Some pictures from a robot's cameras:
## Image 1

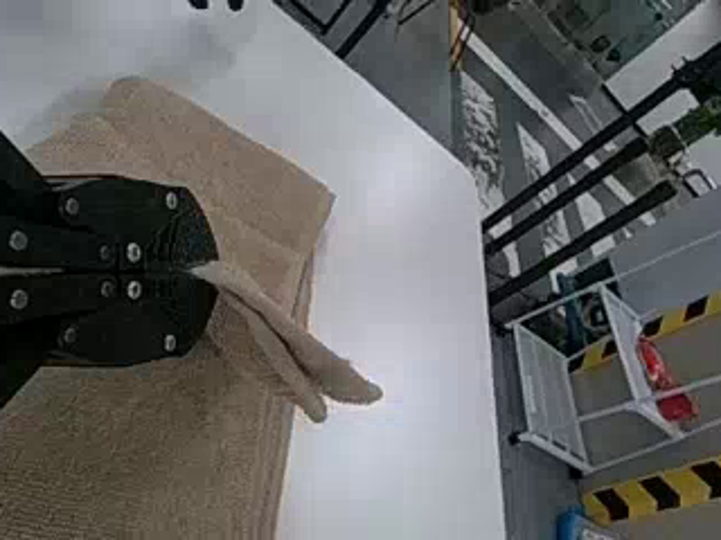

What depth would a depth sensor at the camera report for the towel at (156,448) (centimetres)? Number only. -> 23.2
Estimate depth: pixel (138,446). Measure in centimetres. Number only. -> 22.8
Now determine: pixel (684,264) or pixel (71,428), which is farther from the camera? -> pixel (684,264)
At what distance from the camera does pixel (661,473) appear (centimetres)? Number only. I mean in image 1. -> 171.9
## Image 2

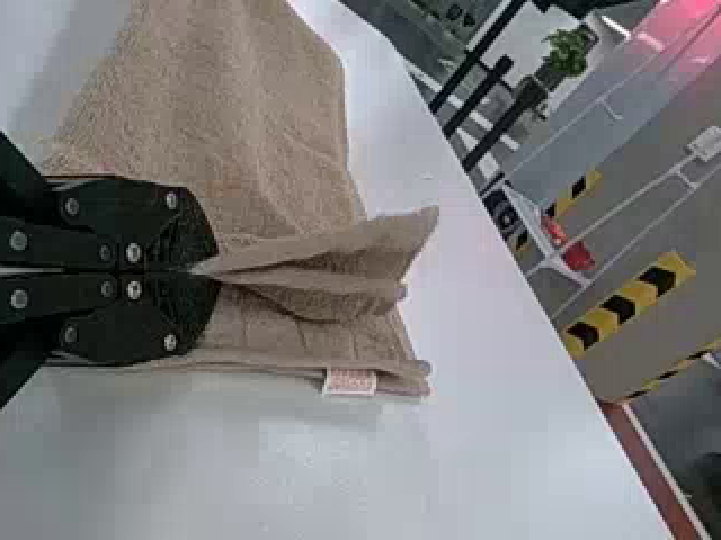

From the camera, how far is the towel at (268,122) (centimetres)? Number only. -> 35.1
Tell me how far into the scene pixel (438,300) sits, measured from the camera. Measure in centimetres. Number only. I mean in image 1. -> 49.3
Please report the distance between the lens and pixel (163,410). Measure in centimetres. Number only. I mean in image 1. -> 24.2
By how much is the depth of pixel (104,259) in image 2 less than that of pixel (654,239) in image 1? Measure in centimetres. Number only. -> 217.9
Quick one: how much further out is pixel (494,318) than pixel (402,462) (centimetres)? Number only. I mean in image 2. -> 16.1
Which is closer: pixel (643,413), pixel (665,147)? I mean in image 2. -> pixel (665,147)
